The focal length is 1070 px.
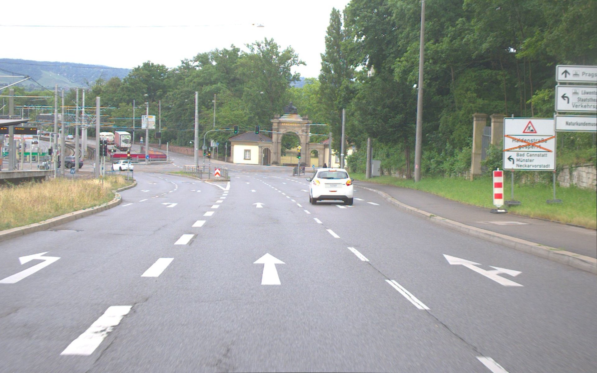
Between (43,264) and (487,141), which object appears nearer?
(43,264)

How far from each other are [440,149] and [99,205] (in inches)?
1854

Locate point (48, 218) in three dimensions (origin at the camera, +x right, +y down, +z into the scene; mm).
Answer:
(-6345, 919, 27195)

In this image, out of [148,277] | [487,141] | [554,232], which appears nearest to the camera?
[148,277]

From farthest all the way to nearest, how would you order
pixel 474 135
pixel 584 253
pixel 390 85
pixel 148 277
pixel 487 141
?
pixel 390 85
pixel 474 135
pixel 487 141
pixel 584 253
pixel 148 277

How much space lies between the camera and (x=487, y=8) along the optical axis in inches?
2387

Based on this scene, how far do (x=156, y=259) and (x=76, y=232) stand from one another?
7.74 metres

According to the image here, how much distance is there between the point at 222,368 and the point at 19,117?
2867 inches

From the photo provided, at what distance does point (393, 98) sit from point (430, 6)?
26.6ft

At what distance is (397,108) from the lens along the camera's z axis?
7750 centimetres

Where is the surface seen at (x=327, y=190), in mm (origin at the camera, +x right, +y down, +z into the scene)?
(1201, 287, 41709)

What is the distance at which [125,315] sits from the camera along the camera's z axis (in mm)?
10992

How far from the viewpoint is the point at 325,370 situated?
812cm

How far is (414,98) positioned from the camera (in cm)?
7878

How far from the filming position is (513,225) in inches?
1047

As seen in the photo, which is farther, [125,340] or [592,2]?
[592,2]

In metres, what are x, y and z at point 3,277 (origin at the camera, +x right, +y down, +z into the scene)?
(-3.95, 1.27, 14.38)

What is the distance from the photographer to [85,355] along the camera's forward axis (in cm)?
862

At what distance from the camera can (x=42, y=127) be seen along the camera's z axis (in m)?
78.7

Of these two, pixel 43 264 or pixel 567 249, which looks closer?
pixel 43 264

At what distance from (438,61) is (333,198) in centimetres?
2977

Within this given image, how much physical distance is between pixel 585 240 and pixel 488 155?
3886 centimetres

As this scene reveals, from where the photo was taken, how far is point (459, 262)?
17465 millimetres
